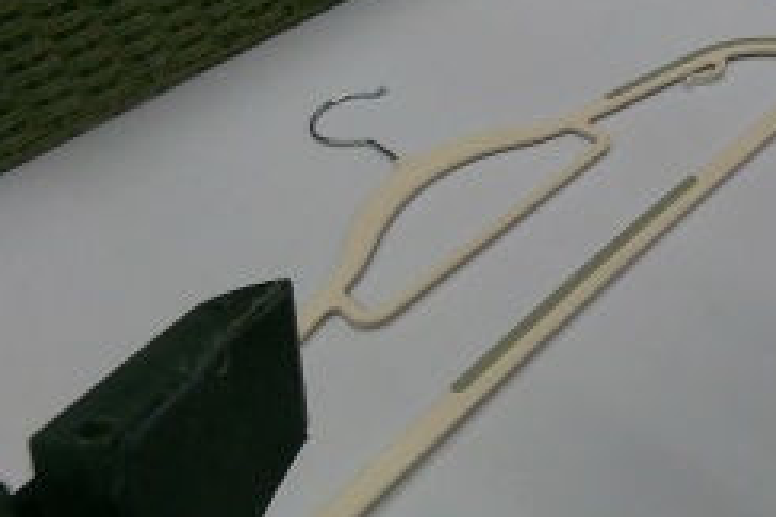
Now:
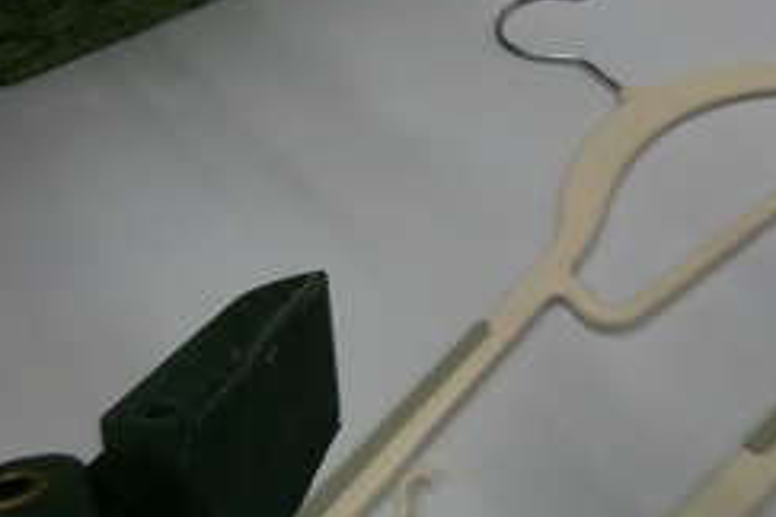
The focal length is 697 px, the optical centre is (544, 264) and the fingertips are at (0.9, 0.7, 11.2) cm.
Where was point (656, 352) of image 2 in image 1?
[404, 336]
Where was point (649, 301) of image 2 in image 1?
[402, 302]
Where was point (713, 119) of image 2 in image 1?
[465, 172]
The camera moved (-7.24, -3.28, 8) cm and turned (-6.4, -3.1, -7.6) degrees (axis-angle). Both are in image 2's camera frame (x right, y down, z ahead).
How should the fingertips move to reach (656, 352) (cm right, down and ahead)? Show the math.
Same point in image 1: (404, 336)
Lens distortion: small
Without the rotation = (404, 336) rotated by (6.4, 3.1, 7.6) degrees = (440, 241)
Shift in x = 440 - 656 = -216 px
Pixels from centre = 440 - 544 = -104 px
Depth = (focal length * move right - pixels from centre * move ahead) / shift = (697 * (-7.24) - (-104) * 8) / (-216) = (-5046.28 - (-832)) / (-216) = -4214.28 / (-216) = 19.5 cm
Right of the camera = (x - centre x) * depth / focal length = (656 - 544) * 19.5 / 697 = 3.1 cm
Down from the camera = (y - centre y) * depth / focal length = (352 - 264) * 19.5 / 697 = 2.5 cm
Offset = (right, down, depth) - fingertips = (3.1, 2.5, 19.5) - (0.9, 0.7, 11.2) = (2.2, 1.8, 8.3) cm
Would the fingertips close on that exact spot? no
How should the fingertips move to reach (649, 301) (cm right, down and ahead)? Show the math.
Same point in image 1: (402, 302)
Lens distortion: small
Without the rotation = (402, 302) rotated by (6.4, 3.1, 7.6) degrees = (442, 208)
Shift in x = 442 - 649 = -207 px
Pixels from centre = 442 - 544 = -102 px
Depth = (focal length * move right - pixels from centre * move ahead) / shift = (697 * (-7.24) - (-102) * 8) / (-207) = (-5046.28 - (-816)) / (-207) = -4230.28 / (-207) = 20.4 cm
Right of the camera = (x - centre x) * depth / focal length = (649 - 544) * 20.4 / 697 = 3.1 cm
Down from the camera = (y - centre y) * depth / focal length = (301 - 264) * 20.4 / 697 = 1.1 cm
Offset = (right, down, depth) - fingertips = (3.1, 1.1, 20.4) - (0.9, 0.7, 11.2) = (2.2, 0.4, 9.2) cm
Would the fingertips close on that exact spot? no
